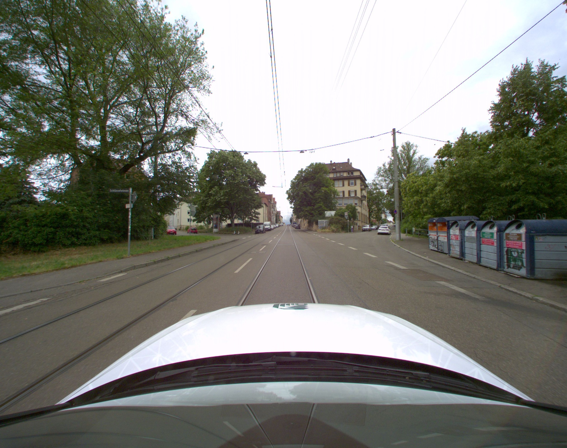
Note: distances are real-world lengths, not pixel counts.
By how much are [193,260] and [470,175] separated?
15.1 metres

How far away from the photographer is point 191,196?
64.1 feet

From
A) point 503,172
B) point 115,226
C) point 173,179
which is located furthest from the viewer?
point 173,179

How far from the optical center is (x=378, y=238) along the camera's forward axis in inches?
947

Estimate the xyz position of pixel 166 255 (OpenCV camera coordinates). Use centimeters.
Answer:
(-599, 160, 1052)

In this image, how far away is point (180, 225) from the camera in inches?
2926

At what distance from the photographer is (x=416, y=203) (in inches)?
733

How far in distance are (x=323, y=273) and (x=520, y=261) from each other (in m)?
5.78

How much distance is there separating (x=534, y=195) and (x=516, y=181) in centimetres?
143

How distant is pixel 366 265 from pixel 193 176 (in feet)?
44.9

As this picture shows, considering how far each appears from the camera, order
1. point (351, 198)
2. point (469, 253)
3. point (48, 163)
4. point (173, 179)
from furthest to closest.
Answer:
point (351, 198)
point (173, 179)
point (48, 163)
point (469, 253)

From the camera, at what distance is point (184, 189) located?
18.3 metres

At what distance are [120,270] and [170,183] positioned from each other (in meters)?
9.84

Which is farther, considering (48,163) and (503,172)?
(503,172)

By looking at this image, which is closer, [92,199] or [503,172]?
[503,172]

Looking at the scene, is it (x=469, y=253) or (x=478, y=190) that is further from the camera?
(x=478, y=190)

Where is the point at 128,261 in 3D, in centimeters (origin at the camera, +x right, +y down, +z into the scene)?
(-656, 157, 877)

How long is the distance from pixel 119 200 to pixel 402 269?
1653cm

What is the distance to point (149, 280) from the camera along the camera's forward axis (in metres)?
6.25

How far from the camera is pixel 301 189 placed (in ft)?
172

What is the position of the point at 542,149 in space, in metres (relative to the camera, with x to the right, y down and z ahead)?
(11.16, -3.18, 9.29)

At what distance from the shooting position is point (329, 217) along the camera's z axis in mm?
45888

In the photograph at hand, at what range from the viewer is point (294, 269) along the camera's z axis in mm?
7246
